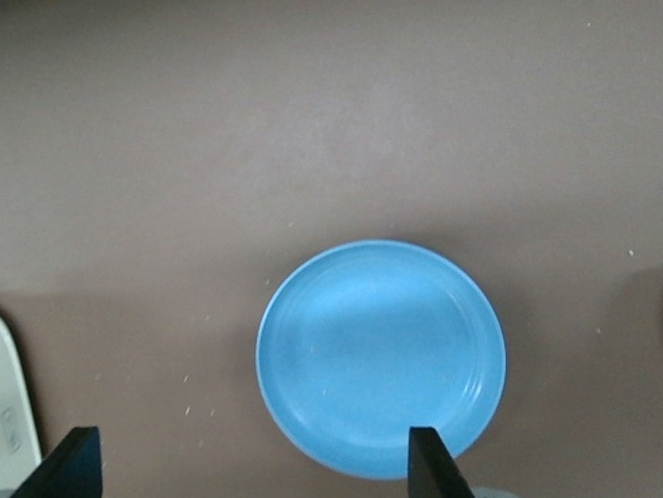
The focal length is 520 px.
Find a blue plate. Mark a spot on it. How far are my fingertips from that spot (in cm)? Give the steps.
Where the fingertips would meet: at (256, 437), depth ≈ 16.4 cm
Blue plate: at (382, 338), depth ≈ 43.2 cm
Forward = object depth - fingertip depth = 43.2 - 16.4 = 26.8 cm
Right of the fingertips ≈ 8.7 cm
Down from the fingertips ≈ 1.9 cm
Total distance = √(forward² + right² + down²) = √(26.8² + 8.7² + 1.9²) = 28.2 cm
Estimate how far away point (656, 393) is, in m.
0.415
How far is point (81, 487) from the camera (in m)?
0.136
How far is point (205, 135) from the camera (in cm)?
44.3
